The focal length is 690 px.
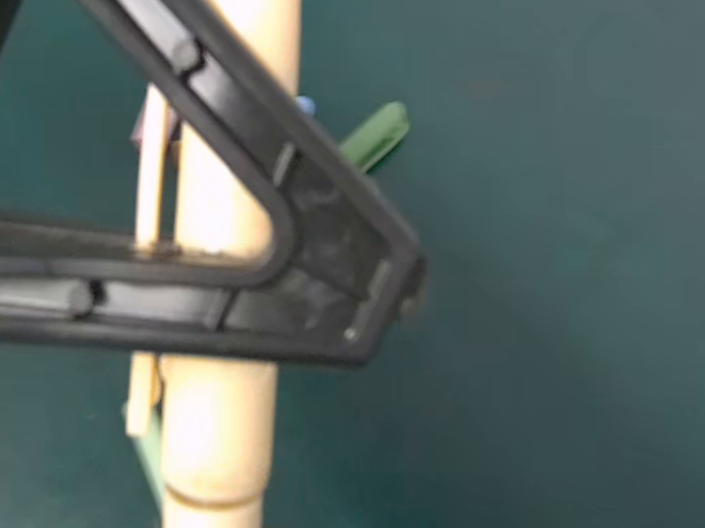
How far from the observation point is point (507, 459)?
0.961 ft

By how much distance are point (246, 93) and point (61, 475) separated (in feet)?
0.75

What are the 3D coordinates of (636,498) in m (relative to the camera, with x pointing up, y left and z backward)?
(-0.079, -0.100, -0.295)

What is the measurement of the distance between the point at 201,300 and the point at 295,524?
206mm

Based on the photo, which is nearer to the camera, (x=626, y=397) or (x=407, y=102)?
(x=626, y=397)

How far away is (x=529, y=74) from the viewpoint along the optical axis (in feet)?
1.34

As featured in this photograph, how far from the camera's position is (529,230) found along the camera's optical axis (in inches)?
13.85

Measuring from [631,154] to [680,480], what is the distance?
156 mm

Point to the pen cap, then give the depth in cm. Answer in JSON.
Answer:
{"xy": [227, 192], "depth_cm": 7.5}

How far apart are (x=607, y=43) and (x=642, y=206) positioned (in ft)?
0.37

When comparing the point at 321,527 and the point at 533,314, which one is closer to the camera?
the point at 321,527

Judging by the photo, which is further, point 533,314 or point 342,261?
point 533,314

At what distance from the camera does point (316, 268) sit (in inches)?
3.03

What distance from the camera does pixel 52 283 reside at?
2.82 inches

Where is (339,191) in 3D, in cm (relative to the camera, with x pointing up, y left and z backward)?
(0.8, 0.2, -7.6)

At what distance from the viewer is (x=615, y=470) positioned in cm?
29.9

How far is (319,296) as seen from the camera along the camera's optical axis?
0.08 metres

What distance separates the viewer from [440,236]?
0.34m
